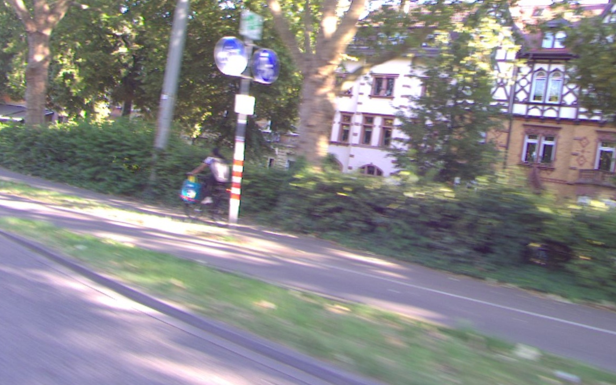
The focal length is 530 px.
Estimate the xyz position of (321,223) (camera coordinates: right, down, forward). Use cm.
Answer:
(30, 60, 1087)

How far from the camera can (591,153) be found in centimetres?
2970

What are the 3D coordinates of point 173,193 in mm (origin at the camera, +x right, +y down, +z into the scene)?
(-3427, 19, 14516)

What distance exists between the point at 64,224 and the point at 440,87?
15.4 meters

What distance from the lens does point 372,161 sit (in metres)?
39.1

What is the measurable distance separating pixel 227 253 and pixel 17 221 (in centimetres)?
344

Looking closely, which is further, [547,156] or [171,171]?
[547,156]

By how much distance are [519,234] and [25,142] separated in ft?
56.1

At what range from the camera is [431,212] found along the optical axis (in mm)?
9411

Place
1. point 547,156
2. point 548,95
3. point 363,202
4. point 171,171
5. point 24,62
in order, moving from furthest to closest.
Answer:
1. point 547,156
2. point 548,95
3. point 24,62
4. point 171,171
5. point 363,202

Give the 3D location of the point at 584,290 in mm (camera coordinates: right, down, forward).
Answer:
(4224, 1454, 7595)

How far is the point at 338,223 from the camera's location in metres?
10.8

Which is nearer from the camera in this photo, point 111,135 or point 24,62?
point 111,135

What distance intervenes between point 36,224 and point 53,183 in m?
8.76

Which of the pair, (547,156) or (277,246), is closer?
(277,246)

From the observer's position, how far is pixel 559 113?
102 ft

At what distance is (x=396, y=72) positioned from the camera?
3826cm

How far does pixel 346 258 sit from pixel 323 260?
0.56 metres

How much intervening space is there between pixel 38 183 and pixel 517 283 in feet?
46.1

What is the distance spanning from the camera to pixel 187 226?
1082 cm

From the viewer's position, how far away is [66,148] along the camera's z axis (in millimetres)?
18108

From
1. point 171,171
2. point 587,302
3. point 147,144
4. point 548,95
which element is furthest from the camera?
point 548,95

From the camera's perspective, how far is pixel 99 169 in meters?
16.6
